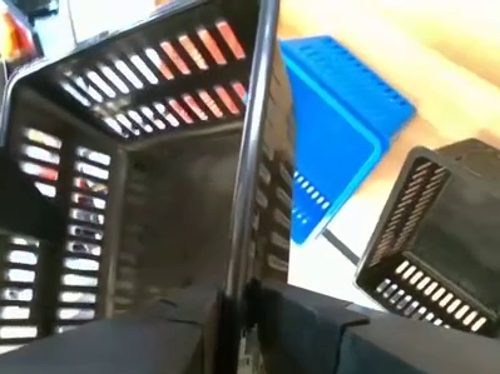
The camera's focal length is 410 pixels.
### Looking at the image, is the black basket at (481, 264) situated on the gripper's left or right?
right

### What forward advance puts the fingertips level with the black basket at (481, 264)? Answer in centimetres.
21.2

